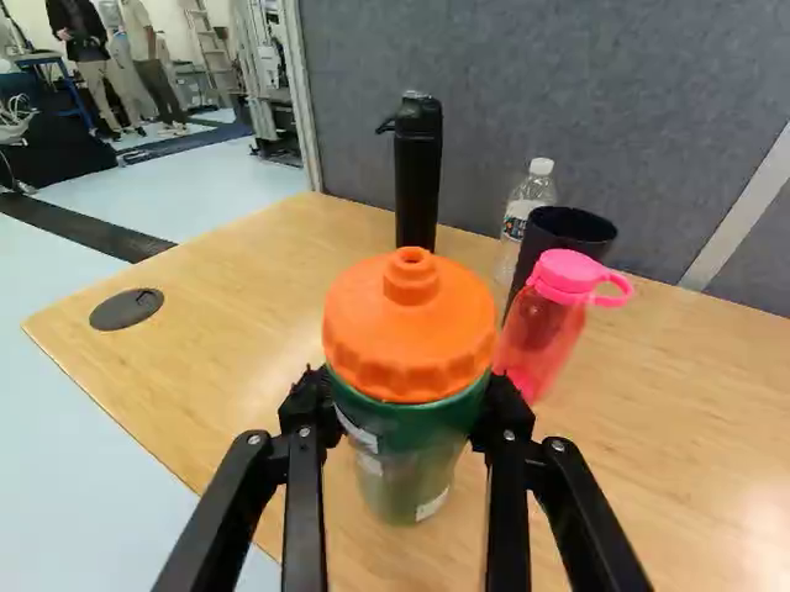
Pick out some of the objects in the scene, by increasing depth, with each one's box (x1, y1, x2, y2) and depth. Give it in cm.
1. pink water bottle: [493, 249, 633, 403], 25.4 cm
2. black cup: [502, 206, 617, 319], 34.7 cm
3. clear plastic bottle: [495, 158, 558, 286], 38.9 cm
4. black water bottle: [376, 90, 443, 252], 39.7 cm
5. ladder: [179, 0, 241, 107], 555.5 cm

